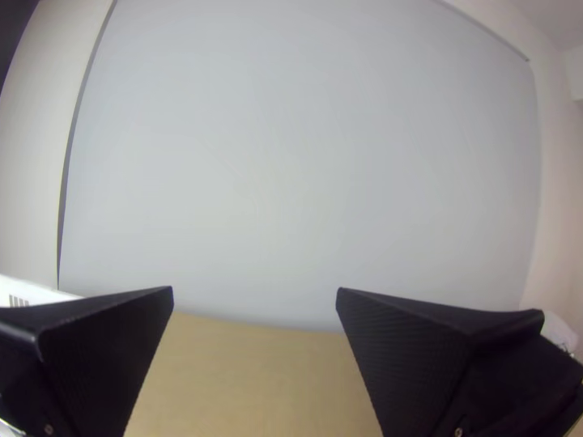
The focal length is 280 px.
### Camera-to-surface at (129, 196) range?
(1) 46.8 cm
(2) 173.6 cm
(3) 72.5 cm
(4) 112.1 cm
3

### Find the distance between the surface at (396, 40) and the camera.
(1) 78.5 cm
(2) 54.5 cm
1

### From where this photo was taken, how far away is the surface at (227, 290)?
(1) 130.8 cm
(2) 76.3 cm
2

